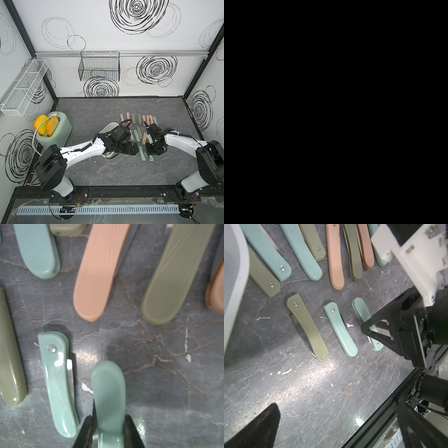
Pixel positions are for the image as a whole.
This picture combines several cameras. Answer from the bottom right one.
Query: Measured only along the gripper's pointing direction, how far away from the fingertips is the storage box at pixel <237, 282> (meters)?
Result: About 0.039 meters.
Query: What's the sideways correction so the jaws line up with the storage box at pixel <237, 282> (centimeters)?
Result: Left by 7.5 centimeters.
